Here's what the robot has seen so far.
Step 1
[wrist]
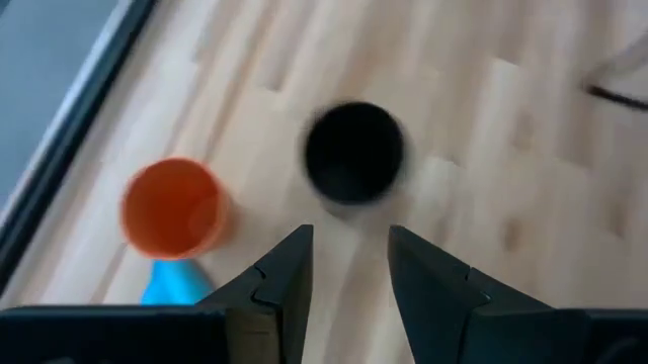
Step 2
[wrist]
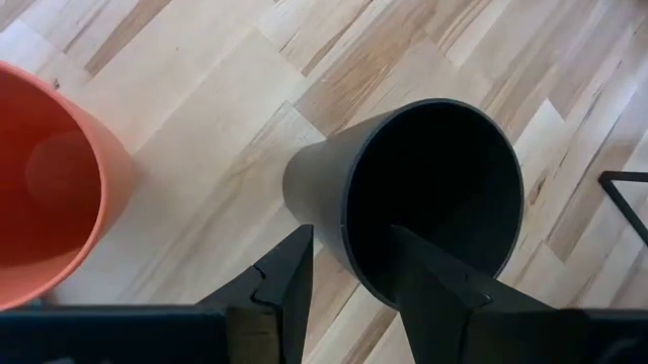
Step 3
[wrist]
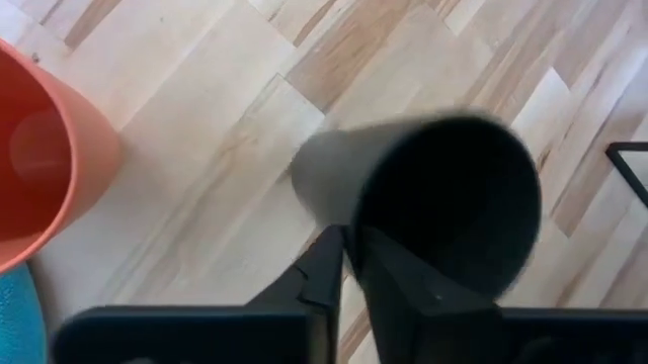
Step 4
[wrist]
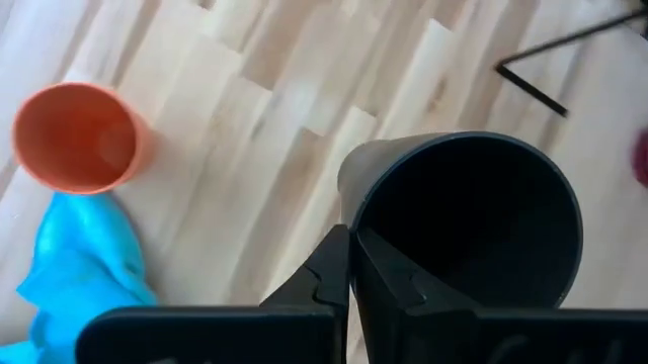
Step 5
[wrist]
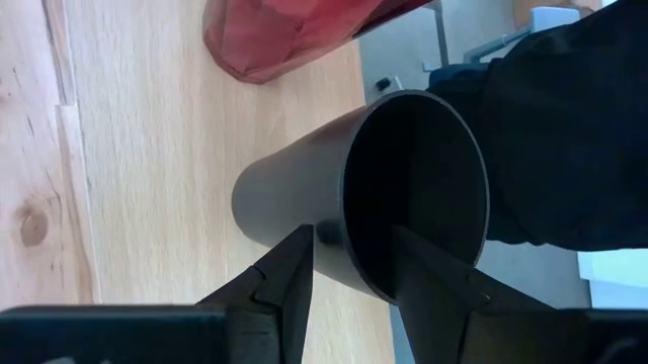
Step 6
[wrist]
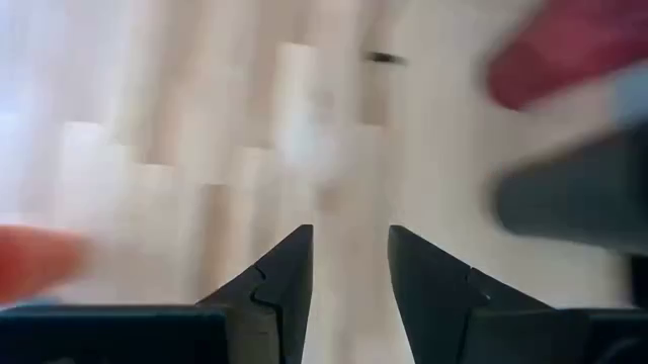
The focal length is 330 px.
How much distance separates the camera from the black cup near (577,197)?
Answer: 0.201 m
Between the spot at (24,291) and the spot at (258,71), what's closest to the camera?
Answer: The spot at (24,291)
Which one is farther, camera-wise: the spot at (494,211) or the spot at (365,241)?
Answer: The spot at (365,241)
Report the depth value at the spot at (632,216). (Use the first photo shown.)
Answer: 0.353 m
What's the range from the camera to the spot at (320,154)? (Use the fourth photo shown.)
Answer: 0.377 m
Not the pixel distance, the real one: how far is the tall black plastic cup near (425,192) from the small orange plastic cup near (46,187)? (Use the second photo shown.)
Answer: 0.208 m
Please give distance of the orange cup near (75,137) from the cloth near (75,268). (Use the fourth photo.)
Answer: 0.114 m
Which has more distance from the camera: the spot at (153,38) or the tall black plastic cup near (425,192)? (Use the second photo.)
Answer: The spot at (153,38)
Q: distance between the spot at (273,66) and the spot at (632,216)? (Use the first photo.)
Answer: 0.434 m
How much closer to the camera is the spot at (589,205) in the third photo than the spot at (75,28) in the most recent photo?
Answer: 0.083 m
